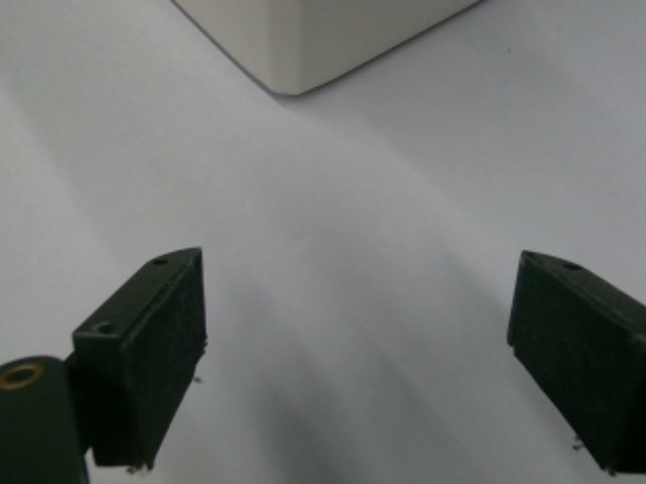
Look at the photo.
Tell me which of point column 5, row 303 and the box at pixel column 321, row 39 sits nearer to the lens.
Point column 5, row 303
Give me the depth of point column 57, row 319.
About 135 millimeters
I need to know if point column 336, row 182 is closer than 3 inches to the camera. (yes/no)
No
